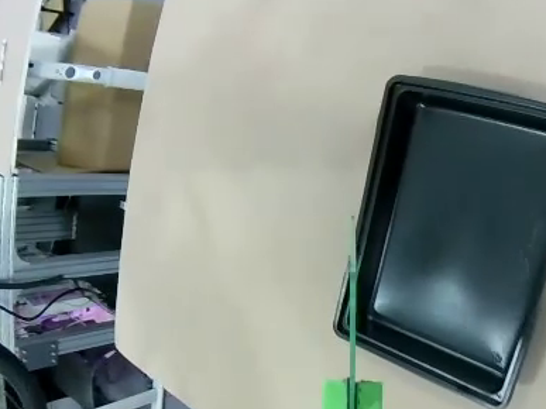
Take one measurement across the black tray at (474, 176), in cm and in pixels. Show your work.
Real size ≈ 18.8 cm
Opposite edges: (422, 374), (493, 92)
Size in the image = √((493 − 422)² + (374 − 92)²) = 291 px
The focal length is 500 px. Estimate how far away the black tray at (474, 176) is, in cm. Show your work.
Distance = focal length × real size ÷ size in the image = 500 × 18.8 ÷ 291 = 32.3 cm
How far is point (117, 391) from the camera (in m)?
2.125
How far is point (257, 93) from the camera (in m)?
0.425
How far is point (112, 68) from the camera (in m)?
1.298
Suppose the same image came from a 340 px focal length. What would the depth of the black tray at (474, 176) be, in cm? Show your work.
Distance = focal length × real size ÷ size in the image = 340 × 18.8 ÷ 291 = 22.0 cm
